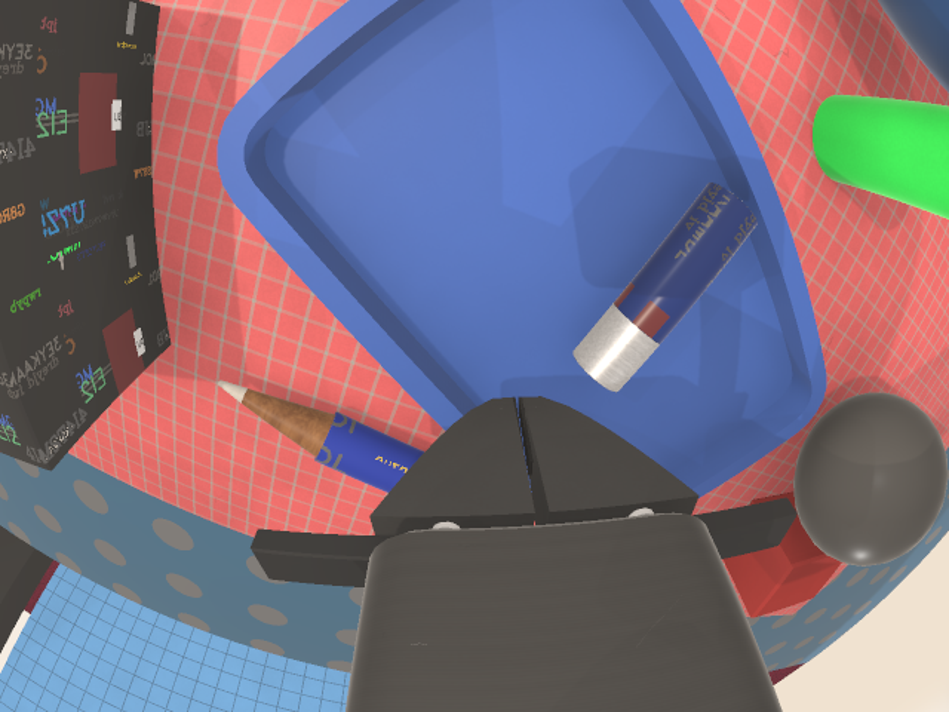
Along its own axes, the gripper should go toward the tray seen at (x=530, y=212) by 0.4 cm to the right and 4.9 cm up.
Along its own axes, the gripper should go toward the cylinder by 10.0 cm to the right and 8.5 cm up.
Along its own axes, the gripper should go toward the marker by 5.6 cm to the left and 1.6 cm down.
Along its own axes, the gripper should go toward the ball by 12.8 cm to the right and 2.0 cm down.
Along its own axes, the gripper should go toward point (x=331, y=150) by 5.0 cm to the left and 6.8 cm up.
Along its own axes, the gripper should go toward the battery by 3.9 cm to the right and 3.5 cm up.
